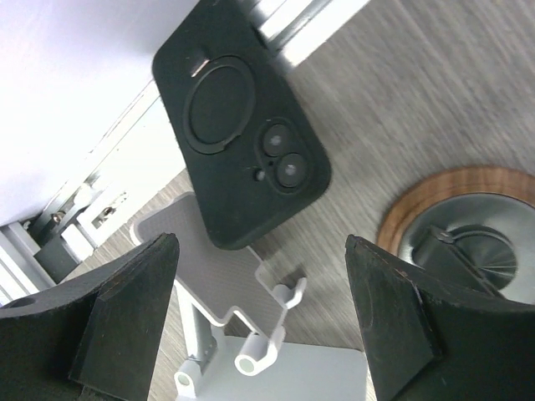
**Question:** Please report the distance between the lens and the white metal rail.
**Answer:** 0.260 m

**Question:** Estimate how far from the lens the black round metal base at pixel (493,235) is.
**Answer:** 0.153 m

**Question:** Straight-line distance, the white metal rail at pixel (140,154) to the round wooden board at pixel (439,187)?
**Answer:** 0.213 m

